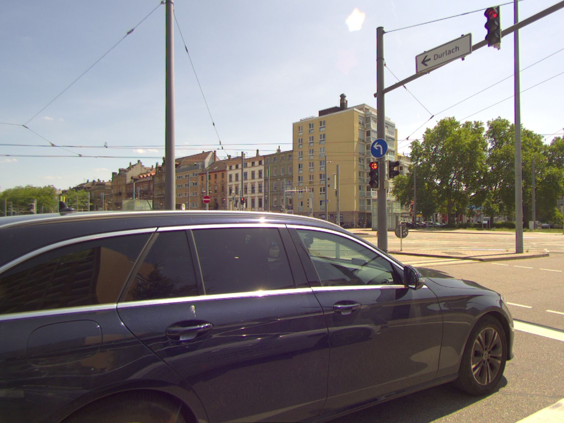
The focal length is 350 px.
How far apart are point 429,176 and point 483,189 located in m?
9.67

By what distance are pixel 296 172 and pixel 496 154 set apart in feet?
124

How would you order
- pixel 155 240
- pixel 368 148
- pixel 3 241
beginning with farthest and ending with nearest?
pixel 368 148 → pixel 155 240 → pixel 3 241

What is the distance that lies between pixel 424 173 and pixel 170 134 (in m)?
63.0

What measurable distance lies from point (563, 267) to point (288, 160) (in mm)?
70379

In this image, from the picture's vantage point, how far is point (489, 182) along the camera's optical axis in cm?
6376

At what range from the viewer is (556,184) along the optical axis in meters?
63.4

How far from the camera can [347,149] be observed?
6924cm

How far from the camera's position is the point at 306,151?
250 ft

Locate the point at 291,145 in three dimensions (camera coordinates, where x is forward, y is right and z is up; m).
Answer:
(78.90, 2.05, 14.31)

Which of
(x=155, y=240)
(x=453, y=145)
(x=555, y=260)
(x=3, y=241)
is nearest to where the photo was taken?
(x=3, y=241)

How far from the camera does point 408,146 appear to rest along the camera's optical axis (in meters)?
71.6

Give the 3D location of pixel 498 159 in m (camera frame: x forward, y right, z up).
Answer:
(64.18, 39.36, 9.01)

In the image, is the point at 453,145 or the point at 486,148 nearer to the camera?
the point at 453,145

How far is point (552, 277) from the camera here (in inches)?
344

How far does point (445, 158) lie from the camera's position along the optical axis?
61.9 m

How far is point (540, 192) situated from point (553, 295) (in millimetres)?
70340

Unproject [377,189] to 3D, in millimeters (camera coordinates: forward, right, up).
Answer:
(74099, 20243, 4475)

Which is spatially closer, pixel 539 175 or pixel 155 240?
pixel 155 240

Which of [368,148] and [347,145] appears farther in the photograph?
[347,145]

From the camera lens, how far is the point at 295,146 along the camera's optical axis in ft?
256

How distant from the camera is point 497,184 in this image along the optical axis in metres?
65.2

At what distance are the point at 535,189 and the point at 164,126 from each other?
73.9 meters
